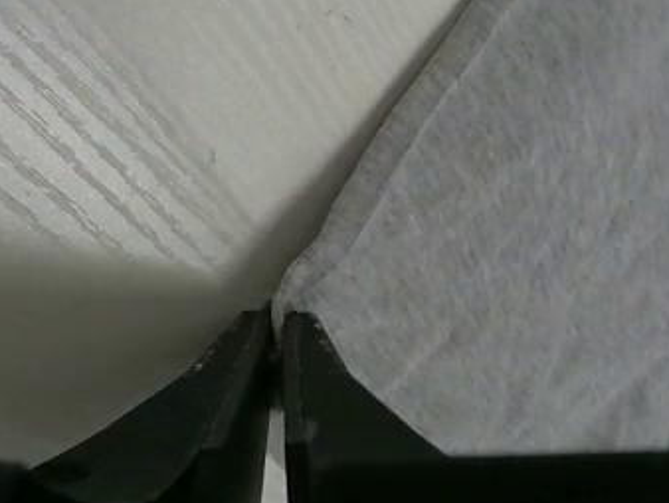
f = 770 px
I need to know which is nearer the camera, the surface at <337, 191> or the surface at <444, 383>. the surface at <337, 191>
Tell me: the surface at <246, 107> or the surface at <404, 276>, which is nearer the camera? the surface at <246, 107>
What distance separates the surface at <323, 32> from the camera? ~144 millimeters
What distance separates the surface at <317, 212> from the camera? ~155 millimeters
